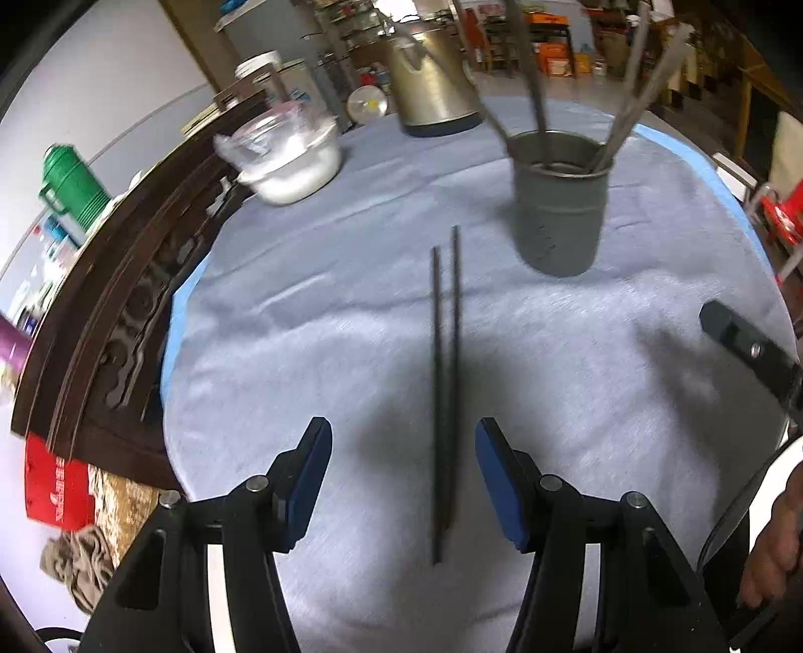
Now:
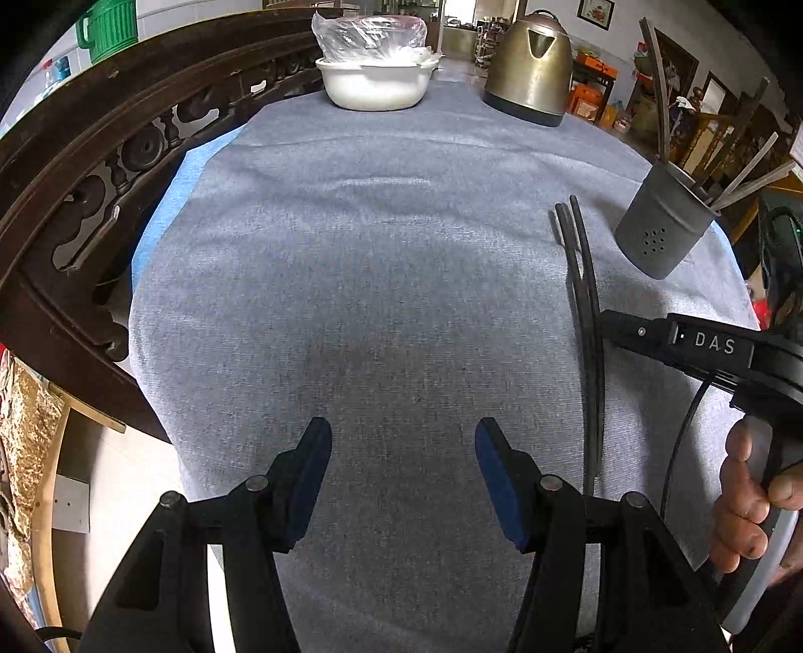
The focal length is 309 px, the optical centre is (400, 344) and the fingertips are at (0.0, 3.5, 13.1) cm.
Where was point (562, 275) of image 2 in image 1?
[428, 334]
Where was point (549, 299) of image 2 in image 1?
[414, 365]
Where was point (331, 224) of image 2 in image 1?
[256, 349]
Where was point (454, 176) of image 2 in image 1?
[347, 258]
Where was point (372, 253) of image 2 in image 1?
[280, 366]
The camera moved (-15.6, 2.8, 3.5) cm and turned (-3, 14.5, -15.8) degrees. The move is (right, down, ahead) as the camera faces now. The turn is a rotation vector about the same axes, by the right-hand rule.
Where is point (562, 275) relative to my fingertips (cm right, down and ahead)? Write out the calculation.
Same point in image 1: (428, 334)
Lens distortion: too large to triangulate
Depth by eye: about 20.3 cm
Right of the camera: about 12.1 cm
Down from the camera: about -5.1 cm
From the fingertips = (right, down, depth) - fingertips = (12.1, -5.1, 20.3) - (0.0, 3.5, 13.1) = (12.1, -8.6, 7.2) cm
Between the fingers? no
